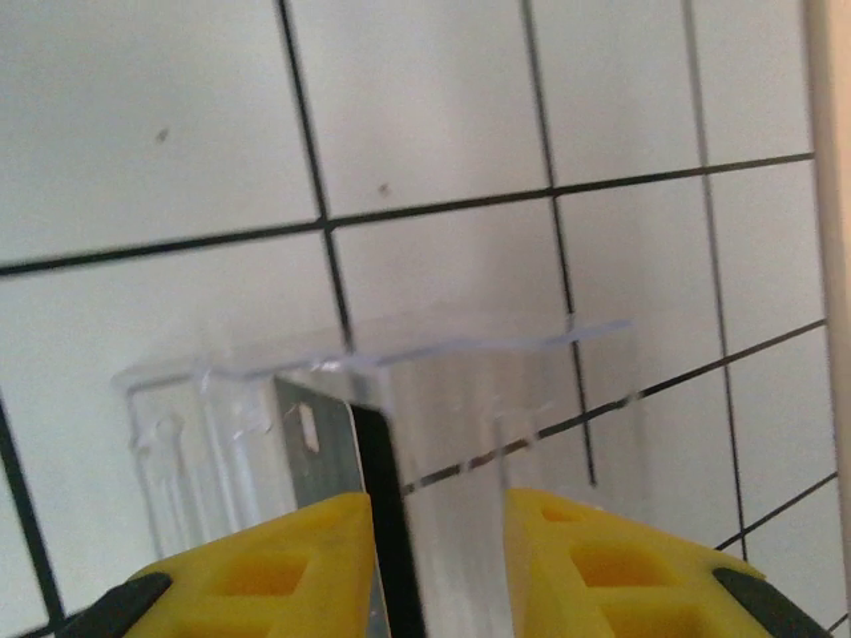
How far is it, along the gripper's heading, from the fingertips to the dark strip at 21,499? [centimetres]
Roughly 4cm.
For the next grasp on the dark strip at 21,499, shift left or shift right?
Going by the photo, left.
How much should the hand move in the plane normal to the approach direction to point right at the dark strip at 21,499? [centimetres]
Move the gripper 11cm left and 3cm down.
